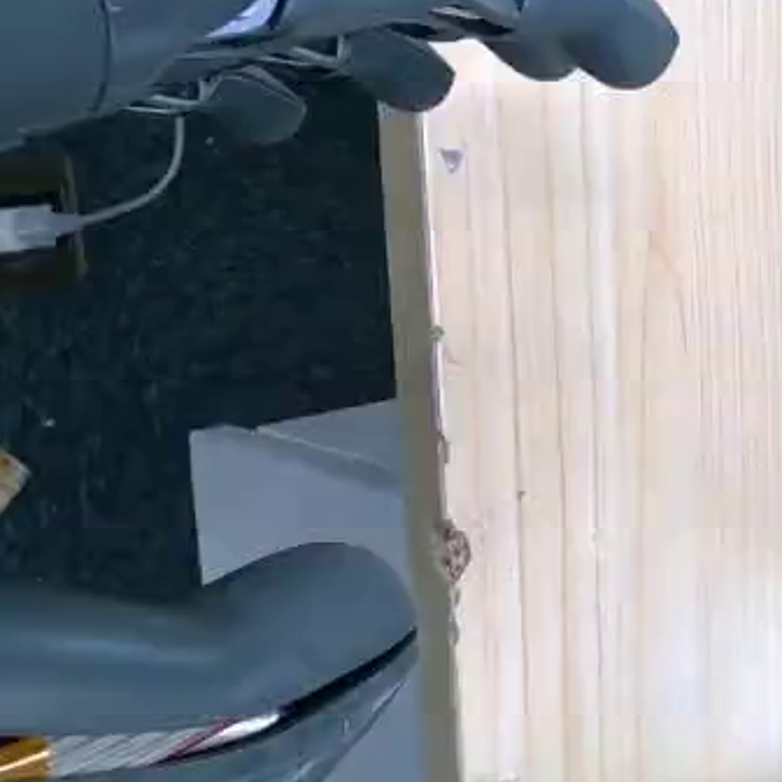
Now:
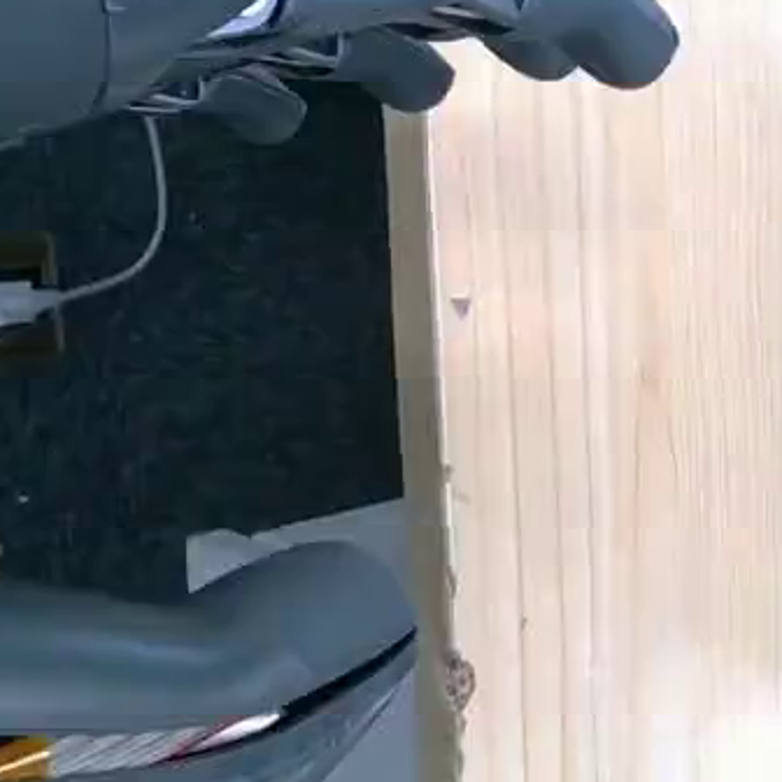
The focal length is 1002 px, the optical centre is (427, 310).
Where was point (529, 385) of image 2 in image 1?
[527, 248]
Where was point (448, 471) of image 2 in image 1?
[438, 332]
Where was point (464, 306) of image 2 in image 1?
[456, 156]
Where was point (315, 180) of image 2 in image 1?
[335, 102]
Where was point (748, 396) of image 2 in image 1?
[764, 274]
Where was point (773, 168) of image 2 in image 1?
out of view
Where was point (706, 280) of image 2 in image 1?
[719, 148]
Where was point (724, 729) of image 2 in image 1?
[737, 615]
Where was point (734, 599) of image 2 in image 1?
[747, 483]
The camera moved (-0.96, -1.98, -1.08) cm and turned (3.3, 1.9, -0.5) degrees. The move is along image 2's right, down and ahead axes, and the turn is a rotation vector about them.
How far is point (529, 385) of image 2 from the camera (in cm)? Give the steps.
Match in image 1: (527, 248)
Lens distortion: small
Corrected for the turn = (527, 248) rotated by (-3.3, -1.9, 0.5) degrees = (494, 307)
Disparity in y = 307 - 385 = -78 px
Pixels from centre = 307 - 310 = -3 px
Depth = (focal length * move down - pixels from centre * move ahead) / disparity = (1002 * (-1.98) - (-3) * (-1.08)) / (-78) = (-1983.96 - 3.24) / (-78) = -1987.2 / (-78) = 25.5 cm
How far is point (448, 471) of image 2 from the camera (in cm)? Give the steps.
Match in image 1: (438, 332)
Lens distortion: small
Corrected for the turn = (438, 332) rotated by (-3.3, -1.9, 0.5) degrees = (404, 390)
Disparity in y = 390 - 471 = -81 px
Pixels from centre = 390 - 310 = 80 px
Depth = (focal length * move down - pixels from centre * move ahead) / disparity = (1002 * (-1.98) - 80 * (-1.08)) / (-81) = (-1983.96 - (-86.4)) / (-81) = -1897.56 / (-81) = 23.4 cm
